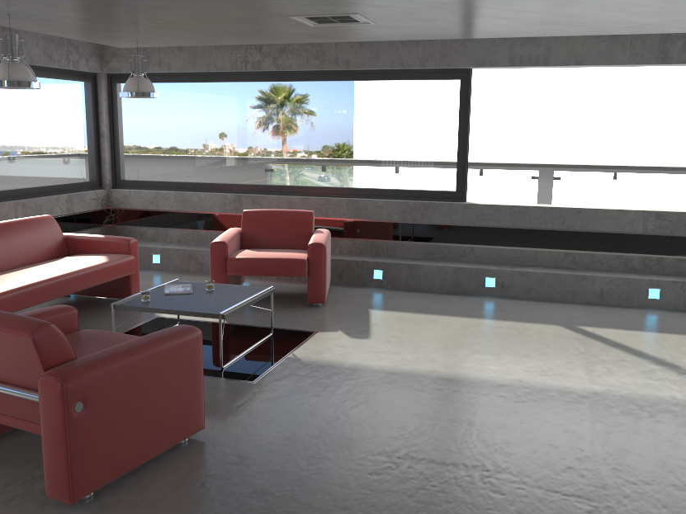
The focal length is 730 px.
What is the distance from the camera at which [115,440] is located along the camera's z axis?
361cm

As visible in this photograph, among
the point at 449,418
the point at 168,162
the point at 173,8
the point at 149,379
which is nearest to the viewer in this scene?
the point at 149,379

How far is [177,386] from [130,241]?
373 cm

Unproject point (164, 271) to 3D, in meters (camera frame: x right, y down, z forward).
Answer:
(-2.24, 0.18, 9.19)

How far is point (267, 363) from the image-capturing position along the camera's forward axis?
18.5ft

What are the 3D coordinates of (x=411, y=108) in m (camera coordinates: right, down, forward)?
(0.79, -1.72, 8.53)

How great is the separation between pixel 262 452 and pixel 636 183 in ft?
25.4

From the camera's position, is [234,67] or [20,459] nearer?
[20,459]

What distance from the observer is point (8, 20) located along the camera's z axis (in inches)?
238

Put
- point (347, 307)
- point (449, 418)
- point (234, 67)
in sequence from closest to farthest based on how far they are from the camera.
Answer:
1. point (449, 418)
2. point (347, 307)
3. point (234, 67)

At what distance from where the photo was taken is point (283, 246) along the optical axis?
8.05 m

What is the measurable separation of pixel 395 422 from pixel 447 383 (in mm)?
848

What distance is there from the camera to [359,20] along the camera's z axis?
5911mm

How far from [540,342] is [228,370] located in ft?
8.79

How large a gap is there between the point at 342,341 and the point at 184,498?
282 centimetres

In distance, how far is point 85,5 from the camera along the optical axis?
17.3 feet

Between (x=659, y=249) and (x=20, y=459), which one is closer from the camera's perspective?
(x=20, y=459)

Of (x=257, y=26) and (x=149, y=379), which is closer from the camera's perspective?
(x=149, y=379)

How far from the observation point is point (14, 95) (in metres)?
8.17

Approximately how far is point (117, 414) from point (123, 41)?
5.04 metres

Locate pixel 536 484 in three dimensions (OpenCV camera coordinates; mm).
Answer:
(993, 1172, 3757)

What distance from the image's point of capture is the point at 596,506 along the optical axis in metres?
3.54

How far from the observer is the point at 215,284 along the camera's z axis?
6.47 m
